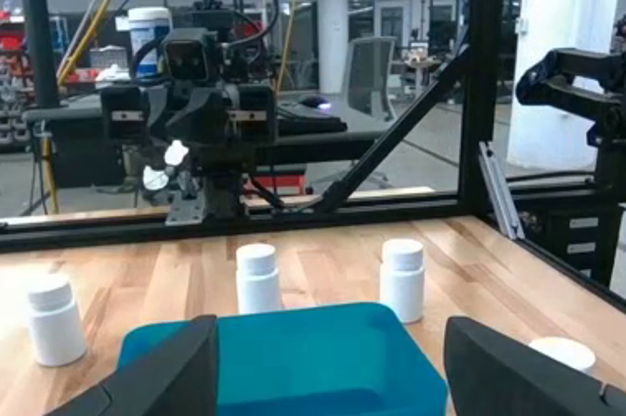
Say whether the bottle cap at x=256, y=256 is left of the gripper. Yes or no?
Yes
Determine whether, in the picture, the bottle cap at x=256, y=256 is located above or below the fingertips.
Above
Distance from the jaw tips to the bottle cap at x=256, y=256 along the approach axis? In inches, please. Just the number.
16.4
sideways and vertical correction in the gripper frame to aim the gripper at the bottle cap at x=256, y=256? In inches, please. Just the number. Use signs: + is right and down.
[-1.6, 5.6]
